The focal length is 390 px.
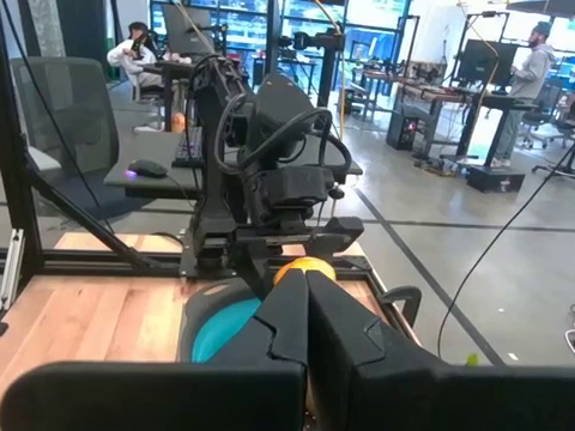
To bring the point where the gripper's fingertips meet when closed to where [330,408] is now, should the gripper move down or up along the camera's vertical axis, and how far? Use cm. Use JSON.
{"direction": "down", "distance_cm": 1.8}

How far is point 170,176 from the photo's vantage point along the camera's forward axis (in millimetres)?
1159

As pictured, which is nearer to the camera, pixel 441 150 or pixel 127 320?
pixel 127 320

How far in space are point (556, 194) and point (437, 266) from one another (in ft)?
8.969

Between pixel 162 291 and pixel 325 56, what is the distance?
102.7cm

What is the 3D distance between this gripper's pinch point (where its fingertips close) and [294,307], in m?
0.030

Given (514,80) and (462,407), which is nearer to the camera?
(462,407)

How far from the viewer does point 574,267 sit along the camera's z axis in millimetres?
2978

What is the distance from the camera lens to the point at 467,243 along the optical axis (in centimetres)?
314.6

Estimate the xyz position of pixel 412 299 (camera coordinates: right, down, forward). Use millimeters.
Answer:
(267, 181, 839)

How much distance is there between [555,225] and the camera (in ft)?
12.101

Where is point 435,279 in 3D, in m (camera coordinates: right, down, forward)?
(0.978, 0.425, 2.605)

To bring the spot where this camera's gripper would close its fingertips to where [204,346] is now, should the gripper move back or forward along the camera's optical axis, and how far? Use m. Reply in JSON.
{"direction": "forward", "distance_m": 0.278}

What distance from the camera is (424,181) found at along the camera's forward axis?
14.415 ft

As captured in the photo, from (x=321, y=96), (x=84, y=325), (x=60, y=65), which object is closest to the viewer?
(x=84, y=325)

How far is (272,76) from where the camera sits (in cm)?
40.9

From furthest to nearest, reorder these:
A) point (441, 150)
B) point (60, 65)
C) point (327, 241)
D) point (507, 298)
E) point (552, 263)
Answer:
point (441, 150) → point (552, 263) → point (507, 298) → point (60, 65) → point (327, 241)

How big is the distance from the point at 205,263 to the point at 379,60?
5.169 meters

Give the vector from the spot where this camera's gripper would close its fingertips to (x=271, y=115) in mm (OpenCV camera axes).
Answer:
(-22, -117, 271)

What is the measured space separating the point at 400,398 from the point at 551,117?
626.8 cm

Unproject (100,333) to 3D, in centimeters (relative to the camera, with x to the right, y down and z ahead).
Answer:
(-32.4, 20.3, 65.2)

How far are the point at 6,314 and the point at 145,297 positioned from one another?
236 mm

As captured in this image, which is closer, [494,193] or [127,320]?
[127,320]

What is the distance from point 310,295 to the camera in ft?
0.285

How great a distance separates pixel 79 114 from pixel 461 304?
2416 millimetres

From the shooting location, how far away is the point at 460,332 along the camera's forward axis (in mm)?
2146

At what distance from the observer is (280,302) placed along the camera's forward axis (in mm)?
82
